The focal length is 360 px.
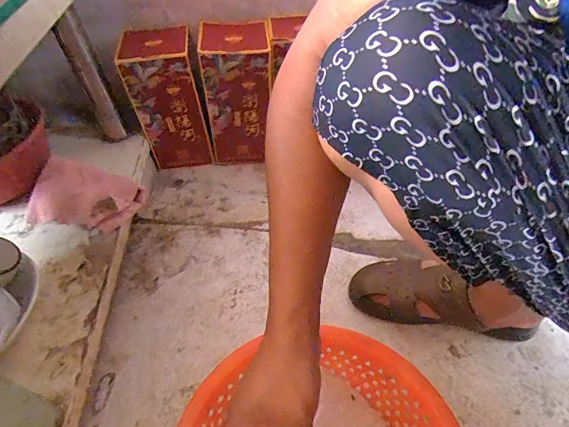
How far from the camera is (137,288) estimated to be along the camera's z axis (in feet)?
2.160

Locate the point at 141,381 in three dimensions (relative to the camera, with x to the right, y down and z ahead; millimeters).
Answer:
(-213, 249, 542)

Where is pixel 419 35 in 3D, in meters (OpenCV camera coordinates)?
(0.074, -0.097, 0.200)

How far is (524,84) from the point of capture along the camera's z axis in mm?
206

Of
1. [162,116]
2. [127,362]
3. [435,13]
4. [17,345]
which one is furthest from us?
[162,116]

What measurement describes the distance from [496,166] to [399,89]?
74mm

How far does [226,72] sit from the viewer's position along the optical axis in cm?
69.7

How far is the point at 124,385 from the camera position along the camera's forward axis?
0.541m

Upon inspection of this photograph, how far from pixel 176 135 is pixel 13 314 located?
0.491 meters

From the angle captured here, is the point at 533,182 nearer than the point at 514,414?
Yes

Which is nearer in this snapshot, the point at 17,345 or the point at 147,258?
the point at 17,345

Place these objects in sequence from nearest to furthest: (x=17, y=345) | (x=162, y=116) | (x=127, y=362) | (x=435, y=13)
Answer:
(x=435, y=13) → (x=17, y=345) → (x=127, y=362) → (x=162, y=116)

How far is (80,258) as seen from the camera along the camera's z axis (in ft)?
1.917

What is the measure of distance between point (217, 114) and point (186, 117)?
0.230 ft

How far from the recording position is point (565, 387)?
511mm

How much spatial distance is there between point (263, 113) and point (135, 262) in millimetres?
400

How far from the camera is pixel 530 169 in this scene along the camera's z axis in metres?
0.218

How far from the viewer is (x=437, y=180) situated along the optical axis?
0.228 m

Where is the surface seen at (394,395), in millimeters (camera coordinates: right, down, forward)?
(132, 219, 439)

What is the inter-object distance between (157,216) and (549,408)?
0.746 metres

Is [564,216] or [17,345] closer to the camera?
[564,216]

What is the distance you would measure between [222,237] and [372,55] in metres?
0.570

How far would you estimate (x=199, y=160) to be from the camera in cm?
87.3
